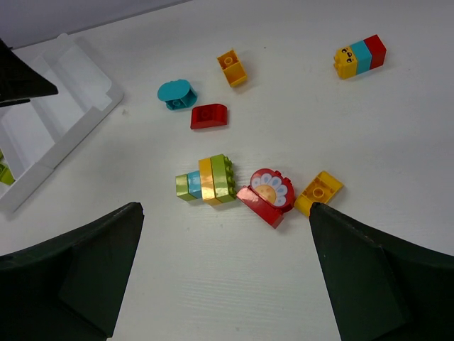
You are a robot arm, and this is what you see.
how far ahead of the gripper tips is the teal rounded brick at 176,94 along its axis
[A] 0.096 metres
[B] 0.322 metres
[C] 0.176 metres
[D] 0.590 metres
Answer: B
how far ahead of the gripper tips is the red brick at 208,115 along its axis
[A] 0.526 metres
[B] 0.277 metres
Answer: B
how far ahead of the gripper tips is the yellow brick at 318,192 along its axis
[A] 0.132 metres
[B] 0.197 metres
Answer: A
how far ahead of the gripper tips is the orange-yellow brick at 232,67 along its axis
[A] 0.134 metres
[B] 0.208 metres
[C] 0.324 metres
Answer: C
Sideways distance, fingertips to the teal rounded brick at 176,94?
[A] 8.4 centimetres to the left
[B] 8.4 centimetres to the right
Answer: A
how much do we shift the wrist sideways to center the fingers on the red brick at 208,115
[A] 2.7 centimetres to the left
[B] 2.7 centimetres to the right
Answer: A
